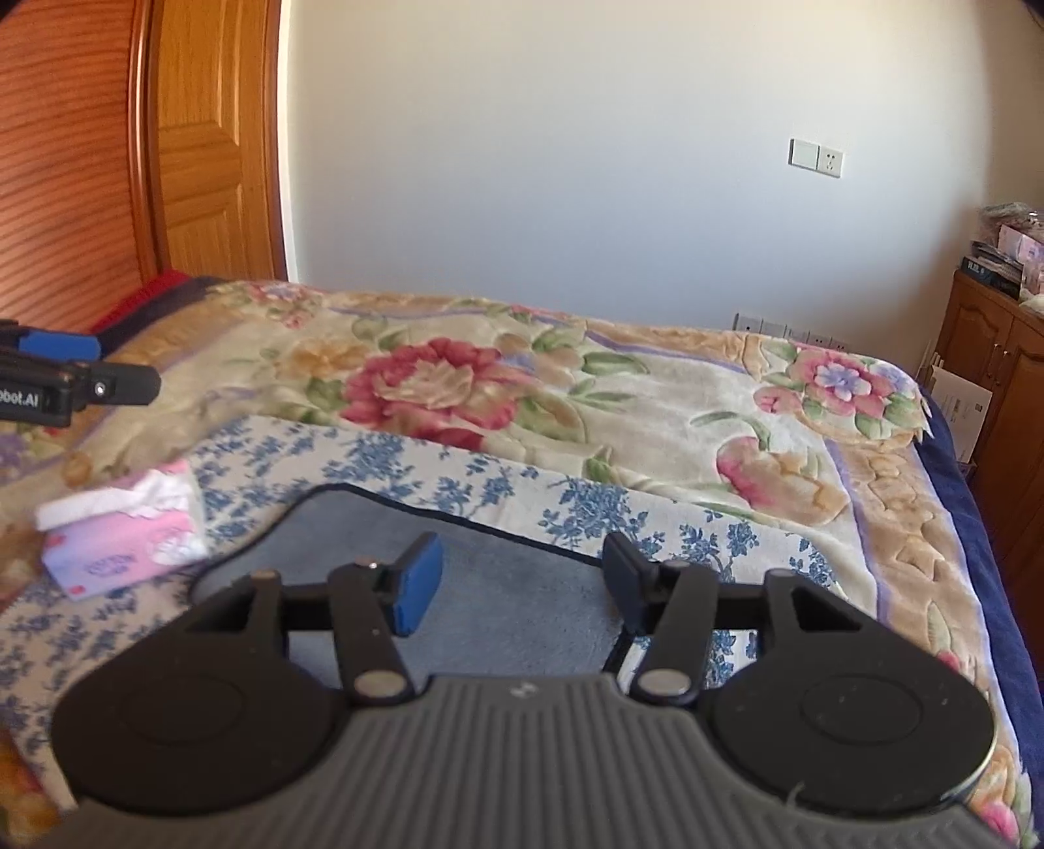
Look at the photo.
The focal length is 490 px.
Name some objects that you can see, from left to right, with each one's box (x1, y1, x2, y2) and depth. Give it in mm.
floral blanket: [0, 282, 1033, 842], 549 mm
blue floral cloth: [0, 417, 840, 809], 438 mm
wooden door: [153, 0, 285, 279], 1085 mm
gray mat: [192, 489, 621, 686], 316 mm
white wall socket: [789, 139, 820, 170], 1080 mm
white wall socket: [816, 146, 844, 178], 1059 mm

